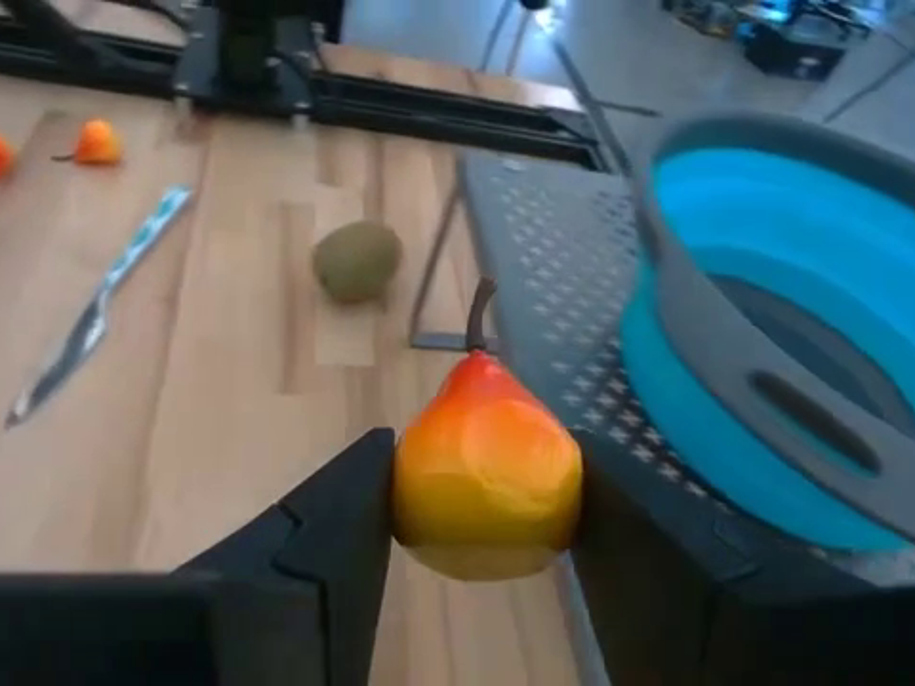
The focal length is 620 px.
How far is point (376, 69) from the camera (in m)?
0.710
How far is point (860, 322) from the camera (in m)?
0.286
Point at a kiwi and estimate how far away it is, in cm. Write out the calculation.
Location: (357, 254)
Endpoints: (319, 282), (399, 242)
Apparent size = √((399 - 319)² + (282 - 242)²) = 89 px
Real size ≈ 6.5 cm
Distance = focal length × real size / apparent size = 620 × 6.5 / 89 = 45.3 cm
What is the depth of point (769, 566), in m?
0.060
